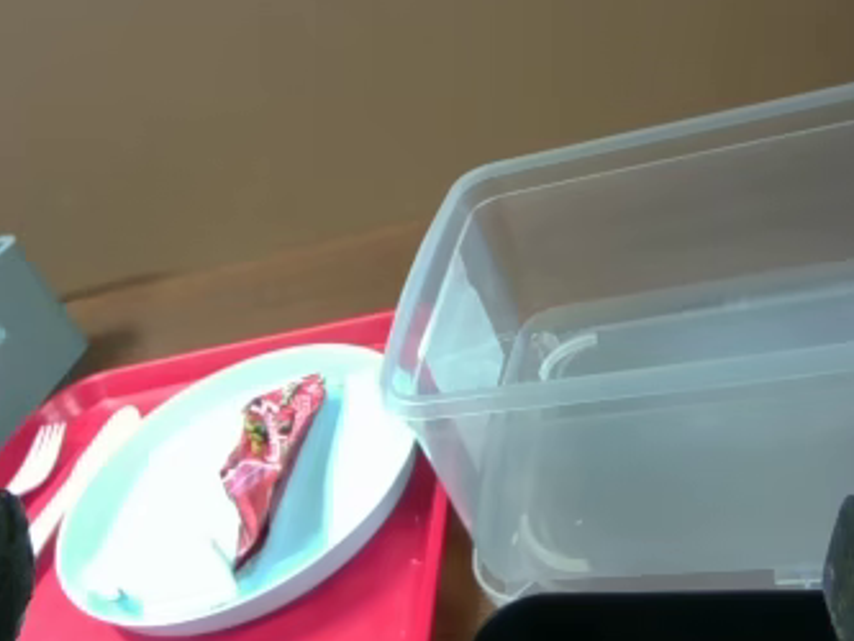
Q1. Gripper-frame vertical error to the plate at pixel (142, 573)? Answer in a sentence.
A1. That's 22.9 cm down, gripper frame.

